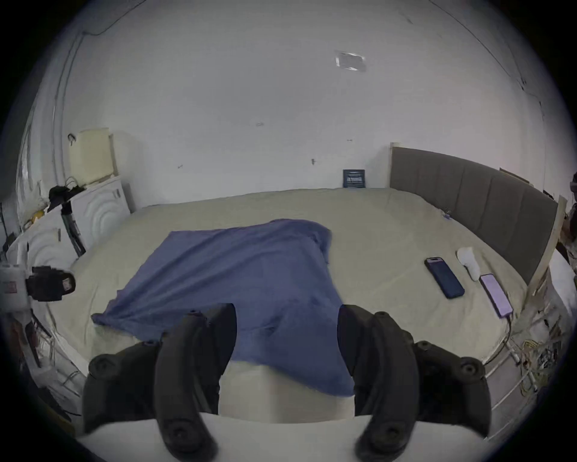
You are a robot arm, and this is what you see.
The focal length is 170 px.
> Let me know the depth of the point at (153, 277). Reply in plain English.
It's about 36.0 centimeters away.
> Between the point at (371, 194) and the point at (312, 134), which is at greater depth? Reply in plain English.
The point at (312, 134).
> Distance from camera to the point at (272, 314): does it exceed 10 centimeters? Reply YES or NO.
YES.
